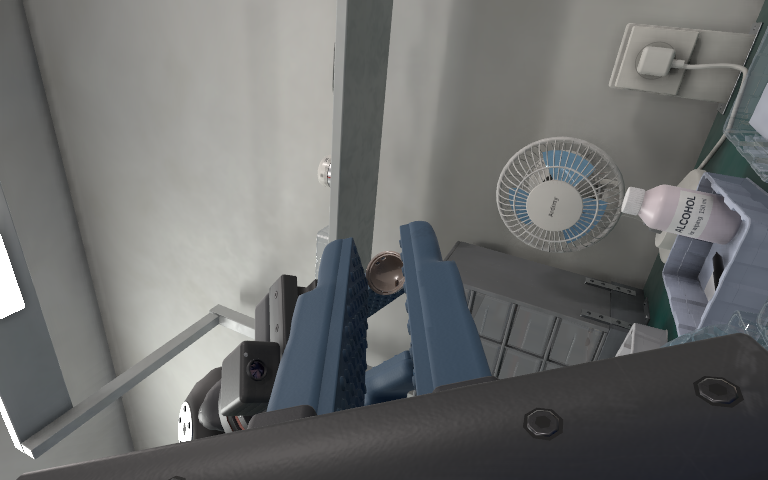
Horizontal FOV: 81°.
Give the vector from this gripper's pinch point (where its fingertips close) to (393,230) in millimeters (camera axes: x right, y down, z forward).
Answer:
(23, -28, 910)

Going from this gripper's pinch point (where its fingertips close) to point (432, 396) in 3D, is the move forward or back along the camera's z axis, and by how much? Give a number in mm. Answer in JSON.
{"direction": "back", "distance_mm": 89}

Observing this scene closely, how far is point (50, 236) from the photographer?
1.557m

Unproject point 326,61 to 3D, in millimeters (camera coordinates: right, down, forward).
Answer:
(-124, -385, 969)

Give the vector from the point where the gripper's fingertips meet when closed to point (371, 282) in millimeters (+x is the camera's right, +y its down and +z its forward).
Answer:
(-4, 9, 0)

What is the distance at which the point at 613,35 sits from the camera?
28.91 inches

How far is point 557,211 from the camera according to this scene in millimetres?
663

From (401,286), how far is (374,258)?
15 mm

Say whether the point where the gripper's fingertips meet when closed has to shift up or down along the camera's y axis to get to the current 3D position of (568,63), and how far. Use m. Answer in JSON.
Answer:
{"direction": "up", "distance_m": 0.311}

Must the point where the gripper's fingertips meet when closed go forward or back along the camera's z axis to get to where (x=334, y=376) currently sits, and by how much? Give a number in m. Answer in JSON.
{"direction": "back", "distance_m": 0.061}

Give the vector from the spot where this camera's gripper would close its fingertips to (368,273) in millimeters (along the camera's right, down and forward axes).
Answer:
(-5, 6, 2)

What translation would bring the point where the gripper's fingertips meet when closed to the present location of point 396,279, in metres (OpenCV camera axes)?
(0.005, 0.008, 0.003)

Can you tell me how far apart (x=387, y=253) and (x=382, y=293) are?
1.5 cm

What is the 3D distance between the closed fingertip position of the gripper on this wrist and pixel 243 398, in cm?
12.1

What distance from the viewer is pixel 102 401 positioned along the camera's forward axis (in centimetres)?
103.4

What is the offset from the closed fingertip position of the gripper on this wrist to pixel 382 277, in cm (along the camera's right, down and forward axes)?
(0.0, 0.8, 0.4)

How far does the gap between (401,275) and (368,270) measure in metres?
0.012

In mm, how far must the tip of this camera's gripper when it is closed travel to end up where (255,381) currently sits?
120

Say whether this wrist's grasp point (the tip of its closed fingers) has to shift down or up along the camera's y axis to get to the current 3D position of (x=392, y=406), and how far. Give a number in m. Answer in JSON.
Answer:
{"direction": "down", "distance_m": 0.018}

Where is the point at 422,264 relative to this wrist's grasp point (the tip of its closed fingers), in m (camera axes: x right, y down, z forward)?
(0.011, 0.001, -0.033)
